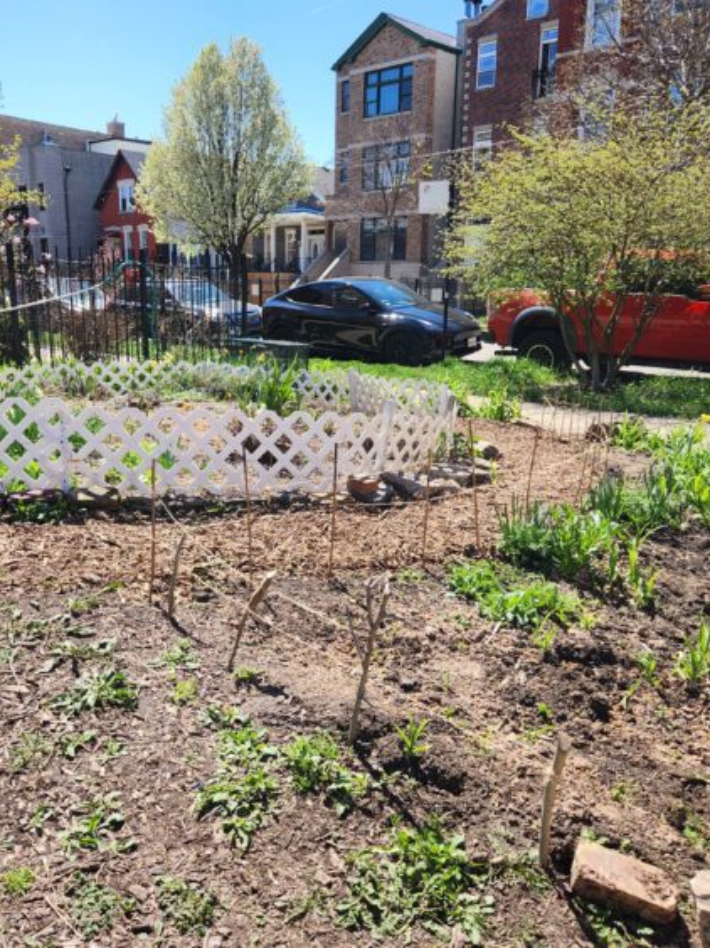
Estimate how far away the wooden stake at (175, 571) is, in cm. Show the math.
Edge pixels: (182, 534), (168, 619)
Physical size ≈ 34.6 cm
Size in pixels = sqrt((182 - 168)^2 + (619 - 534)^2) = 86 px
Focal length ≈ 790 px
Distance = focal length * physical size / size in pixels = 790 * 34.6 / 86 = 317.8 cm
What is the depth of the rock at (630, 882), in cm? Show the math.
Edge pixels: (571, 864), (678, 904)
Physical size ≈ 27.4 cm
Size in pixels = sqrt((678 - 571)^2 + (904 - 864)^2) = 114 px
Distance = focal length * physical size / size in pixels = 790 * 27.4 / 114 = 189.9 cm
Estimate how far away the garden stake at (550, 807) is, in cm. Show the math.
Edge pixels: (563, 733), (540, 866)
Physical size ≈ 33.0 cm
Size in pixels = sqrt((563 - 540)^2 + (866 - 733)^2) = 135 px
Distance = focal length * physical size / size in pixels = 790 * 33.0 / 135 = 193.1 cm
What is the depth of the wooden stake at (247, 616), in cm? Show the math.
Edge pixels: (270, 571), (226, 670)
Physical size ≈ 37.5 cm
Size in pixels = sqrt((270 - 226)^2 + (670 - 571)^2) = 108 px
Distance = focal length * physical size / size in pixels = 790 * 37.5 / 108 = 274.3 cm
